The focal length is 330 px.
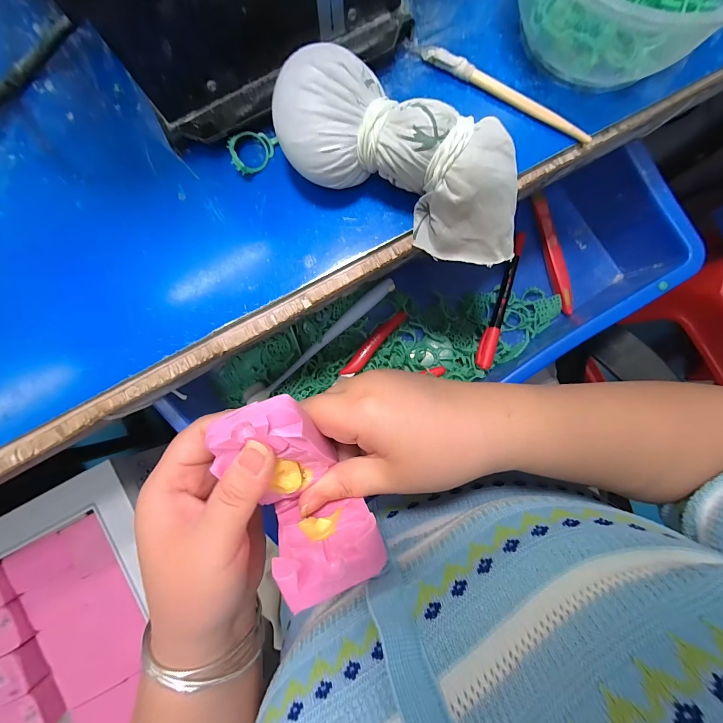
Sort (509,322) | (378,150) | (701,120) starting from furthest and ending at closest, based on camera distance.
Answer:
(701,120) → (509,322) → (378,150)

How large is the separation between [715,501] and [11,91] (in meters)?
0.48

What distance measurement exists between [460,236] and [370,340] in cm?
15.8

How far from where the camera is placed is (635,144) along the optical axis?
0.26 metres

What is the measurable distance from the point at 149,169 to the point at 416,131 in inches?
6.52

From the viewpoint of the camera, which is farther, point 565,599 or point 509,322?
point 509,322

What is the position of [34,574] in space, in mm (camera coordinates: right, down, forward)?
(-377, 246, 384)

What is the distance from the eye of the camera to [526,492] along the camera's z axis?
0.841 ft

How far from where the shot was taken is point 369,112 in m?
0.16

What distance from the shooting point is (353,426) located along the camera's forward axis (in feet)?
0.53

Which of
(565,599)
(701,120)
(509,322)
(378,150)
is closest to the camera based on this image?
(565,599)

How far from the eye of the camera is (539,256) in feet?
1.11

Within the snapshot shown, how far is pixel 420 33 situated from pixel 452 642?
331 millimetres

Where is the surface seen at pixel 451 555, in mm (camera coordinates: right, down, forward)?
(48, 103, 177)

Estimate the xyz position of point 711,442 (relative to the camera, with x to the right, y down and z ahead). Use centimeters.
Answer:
(20.8, 4.8, 19.8)

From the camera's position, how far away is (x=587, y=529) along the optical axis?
0.535 feet

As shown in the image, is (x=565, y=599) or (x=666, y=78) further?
(x=666, y=78)

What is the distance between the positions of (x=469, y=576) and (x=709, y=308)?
601 millimetres

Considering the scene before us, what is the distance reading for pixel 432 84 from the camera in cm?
20.3

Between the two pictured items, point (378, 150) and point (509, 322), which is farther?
point (509, 322)

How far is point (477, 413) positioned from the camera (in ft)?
0.56

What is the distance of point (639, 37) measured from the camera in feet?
0.57

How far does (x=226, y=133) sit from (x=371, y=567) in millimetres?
237
